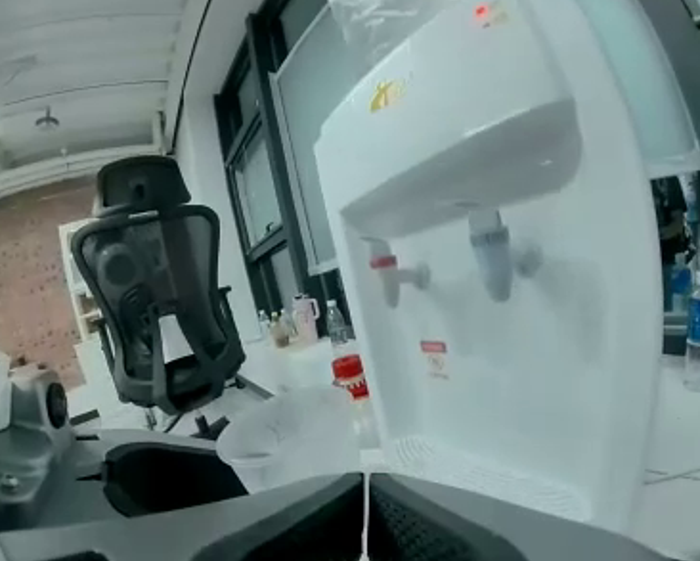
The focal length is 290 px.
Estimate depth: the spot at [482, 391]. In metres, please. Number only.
0.232
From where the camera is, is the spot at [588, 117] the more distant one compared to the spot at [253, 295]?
nope
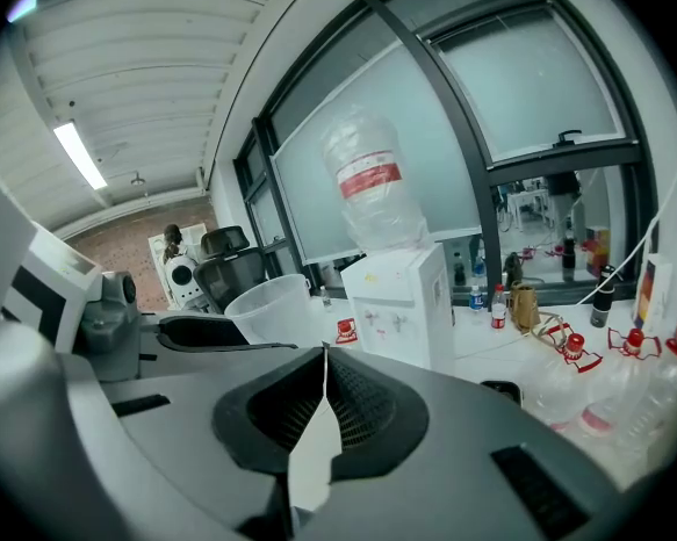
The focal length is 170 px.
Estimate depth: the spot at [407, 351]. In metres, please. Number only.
0.582
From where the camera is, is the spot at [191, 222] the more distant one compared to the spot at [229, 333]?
yep
